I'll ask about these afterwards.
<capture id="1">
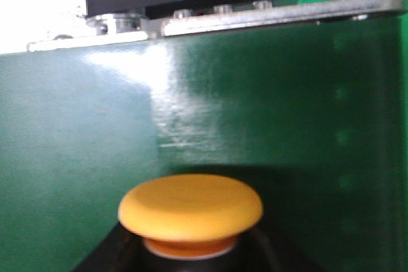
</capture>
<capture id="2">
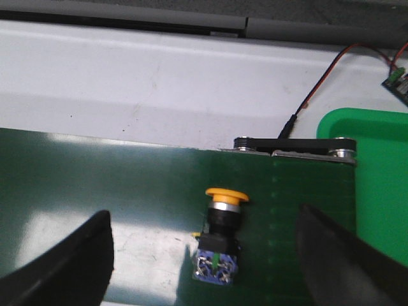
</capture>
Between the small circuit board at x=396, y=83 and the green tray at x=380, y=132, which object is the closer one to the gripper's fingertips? the green tray
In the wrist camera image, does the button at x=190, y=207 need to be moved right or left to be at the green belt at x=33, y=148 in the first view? left
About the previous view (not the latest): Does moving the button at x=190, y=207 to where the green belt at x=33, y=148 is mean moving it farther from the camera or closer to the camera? farther
